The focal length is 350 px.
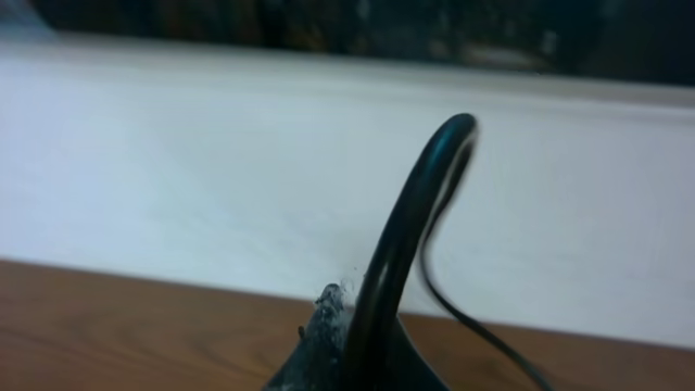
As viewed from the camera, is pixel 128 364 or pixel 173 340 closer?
pixel 128 364

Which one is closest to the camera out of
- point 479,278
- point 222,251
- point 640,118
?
point 640,118

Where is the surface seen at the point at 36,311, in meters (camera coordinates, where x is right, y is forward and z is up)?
(-0.496, 0.562, -0.189)

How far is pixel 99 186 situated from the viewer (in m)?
0.535

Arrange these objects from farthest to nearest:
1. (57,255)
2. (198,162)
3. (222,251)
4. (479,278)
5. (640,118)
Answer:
(57,255) → (222,251) → (479,278) → (198,162) → (640,118)

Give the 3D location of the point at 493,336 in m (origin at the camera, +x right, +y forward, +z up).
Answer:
(0.242, 0.567, -0.230)

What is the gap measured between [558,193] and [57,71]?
678 millimetres

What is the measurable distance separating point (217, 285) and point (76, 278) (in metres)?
0.261

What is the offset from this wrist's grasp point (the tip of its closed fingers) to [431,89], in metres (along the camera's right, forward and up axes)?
(0.105, 0.326, 0.160)

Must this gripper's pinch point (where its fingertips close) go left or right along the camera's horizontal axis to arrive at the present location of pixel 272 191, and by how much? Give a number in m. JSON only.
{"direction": "left", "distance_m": 0.102}

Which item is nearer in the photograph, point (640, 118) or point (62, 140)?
point (640, 118)

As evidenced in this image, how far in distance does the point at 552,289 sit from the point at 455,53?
371 mm

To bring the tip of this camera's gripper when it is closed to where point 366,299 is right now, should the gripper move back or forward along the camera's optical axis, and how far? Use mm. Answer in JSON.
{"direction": "back", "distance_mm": 22}

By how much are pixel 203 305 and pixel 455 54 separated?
541 mm

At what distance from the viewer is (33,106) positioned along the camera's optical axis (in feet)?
1.607

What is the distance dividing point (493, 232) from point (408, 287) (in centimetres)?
15.5

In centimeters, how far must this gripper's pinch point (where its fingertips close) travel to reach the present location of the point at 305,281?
49.6

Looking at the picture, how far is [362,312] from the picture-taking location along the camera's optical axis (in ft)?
0.235

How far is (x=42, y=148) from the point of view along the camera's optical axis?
518 mm

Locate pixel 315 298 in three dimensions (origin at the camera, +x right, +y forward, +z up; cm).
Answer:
(-4.8, 59.0, -17.5)

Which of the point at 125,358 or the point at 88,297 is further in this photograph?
the point at 88,297

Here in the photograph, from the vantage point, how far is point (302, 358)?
0.060 metres

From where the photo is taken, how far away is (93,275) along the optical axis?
0.630 m

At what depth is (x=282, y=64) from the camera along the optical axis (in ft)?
1.446

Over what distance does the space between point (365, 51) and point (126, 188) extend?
405 millimetres

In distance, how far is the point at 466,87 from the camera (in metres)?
0.425

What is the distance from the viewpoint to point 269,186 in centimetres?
49.7
